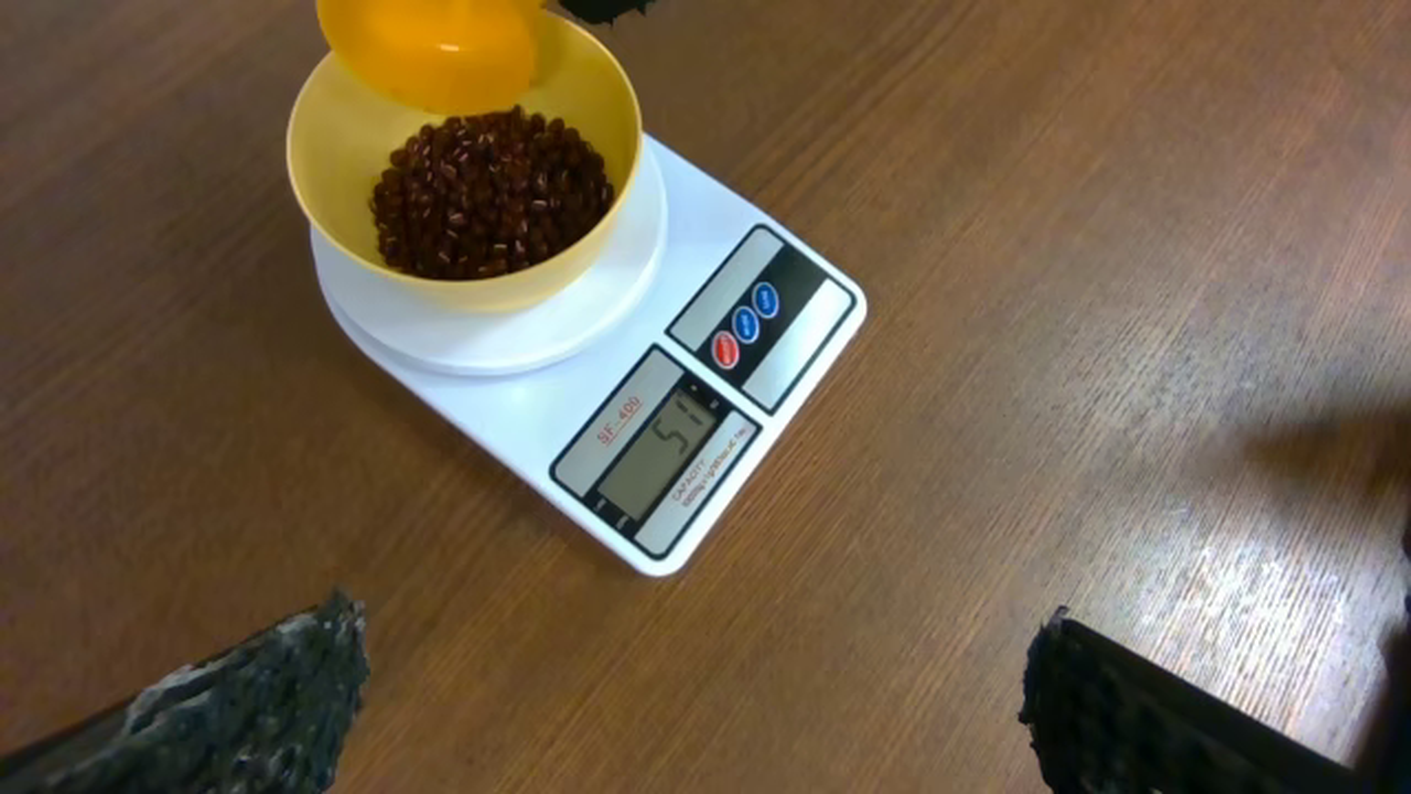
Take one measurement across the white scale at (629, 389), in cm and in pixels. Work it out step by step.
Actual size ≈ 15.2 cm
Opposite edges: (470, 435), (682, 159)
Apparent size = √((682 - 470)² + (435 - 159)²) = 348 px
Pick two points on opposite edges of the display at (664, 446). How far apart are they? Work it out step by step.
Actual size ≈ 5.1 cm
Opposite edges: (617, 506), (698, 404)
Apparent size = √((698 - 617)² + (506 - 404)²) = 130 px
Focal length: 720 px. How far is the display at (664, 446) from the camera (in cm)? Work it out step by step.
Depth = focal length · actual size / apparent size = 720 · 5.1 / 130 = 28.2 cm
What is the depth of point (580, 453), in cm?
27.6
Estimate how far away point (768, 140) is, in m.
0.35
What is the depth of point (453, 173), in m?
0.28
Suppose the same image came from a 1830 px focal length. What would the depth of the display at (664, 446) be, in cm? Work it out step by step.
Depth = focal length · actual size / apparent size = 1830 · 5.1 / 130 = 71.8 cm
